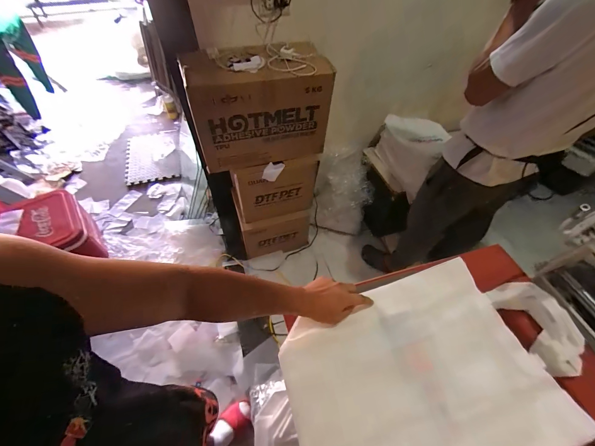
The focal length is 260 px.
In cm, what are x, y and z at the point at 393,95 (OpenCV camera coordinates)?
(57.8, -76.7, 158.3)

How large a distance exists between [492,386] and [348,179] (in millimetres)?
1244

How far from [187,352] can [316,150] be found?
3.914 feet

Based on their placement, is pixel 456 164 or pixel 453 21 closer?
pixel 456 164

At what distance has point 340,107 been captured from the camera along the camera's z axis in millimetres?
1590

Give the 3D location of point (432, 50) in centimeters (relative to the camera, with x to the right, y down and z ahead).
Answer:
(70.5, -90.1, 137.3)

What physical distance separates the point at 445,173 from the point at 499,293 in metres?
0.572

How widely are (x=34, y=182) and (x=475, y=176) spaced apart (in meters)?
2.729

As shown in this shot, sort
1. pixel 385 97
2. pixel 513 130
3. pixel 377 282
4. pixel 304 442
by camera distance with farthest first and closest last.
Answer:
pixel 385 97 > pixel 513 130 > pixel 377 282 > pixel 304 442

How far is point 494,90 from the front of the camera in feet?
2.494

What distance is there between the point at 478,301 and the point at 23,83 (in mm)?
2949

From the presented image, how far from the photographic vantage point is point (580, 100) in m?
0.647

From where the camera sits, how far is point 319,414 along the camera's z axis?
45.6 centimetres

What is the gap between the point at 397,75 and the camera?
150.2 cm

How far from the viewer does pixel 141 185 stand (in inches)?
78.39

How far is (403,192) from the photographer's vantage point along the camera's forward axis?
1.493 metres

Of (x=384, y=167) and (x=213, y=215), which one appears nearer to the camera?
(x=384, y=167)

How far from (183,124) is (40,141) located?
1.063m

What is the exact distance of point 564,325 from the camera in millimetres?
550

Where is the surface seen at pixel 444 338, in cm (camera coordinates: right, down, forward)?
(30.1, 23.7, 54.0)

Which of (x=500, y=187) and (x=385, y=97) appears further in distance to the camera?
(x=385, y=97)

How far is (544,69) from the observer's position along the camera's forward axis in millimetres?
640

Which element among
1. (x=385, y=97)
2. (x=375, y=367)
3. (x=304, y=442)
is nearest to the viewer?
(x=304, y=442)
